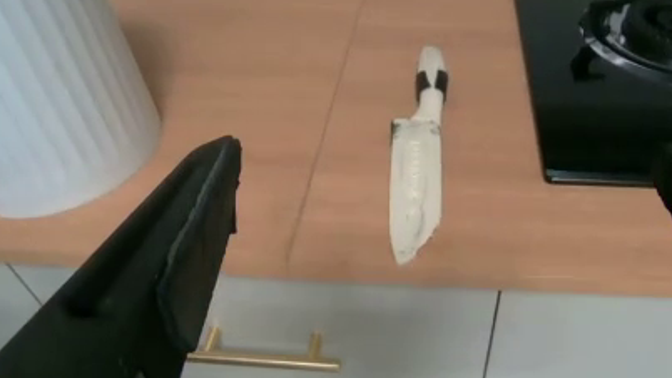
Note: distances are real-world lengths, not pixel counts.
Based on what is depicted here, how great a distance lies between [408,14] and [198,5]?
0.841ft

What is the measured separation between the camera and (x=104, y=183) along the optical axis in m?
0.477

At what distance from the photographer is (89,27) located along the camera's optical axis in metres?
0.422

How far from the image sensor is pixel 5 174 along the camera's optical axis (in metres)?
0.448

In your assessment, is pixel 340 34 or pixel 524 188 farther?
pixel 340 34

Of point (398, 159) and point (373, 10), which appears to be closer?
point (398, 159)

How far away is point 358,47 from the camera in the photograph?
1.980 ft

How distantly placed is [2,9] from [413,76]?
34.5 cm

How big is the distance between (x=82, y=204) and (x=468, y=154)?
1.059 ft

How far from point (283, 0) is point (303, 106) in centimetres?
21.8

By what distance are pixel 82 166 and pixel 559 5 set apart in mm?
546

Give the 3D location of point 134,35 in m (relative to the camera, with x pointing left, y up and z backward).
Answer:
(0.223, 0.173, -0.642)

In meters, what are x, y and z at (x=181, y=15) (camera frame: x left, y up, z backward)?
(0.180, 0.206, -0.670)

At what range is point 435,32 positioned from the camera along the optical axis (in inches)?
24.28

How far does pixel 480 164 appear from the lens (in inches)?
18.20

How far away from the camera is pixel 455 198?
1.441 feet

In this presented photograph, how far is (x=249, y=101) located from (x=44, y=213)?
0.196 metres

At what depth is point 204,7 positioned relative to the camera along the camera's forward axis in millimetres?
680

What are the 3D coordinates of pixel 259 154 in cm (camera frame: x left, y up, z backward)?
(6.5, 3.1, -49.1)

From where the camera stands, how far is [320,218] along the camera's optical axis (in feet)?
1.431
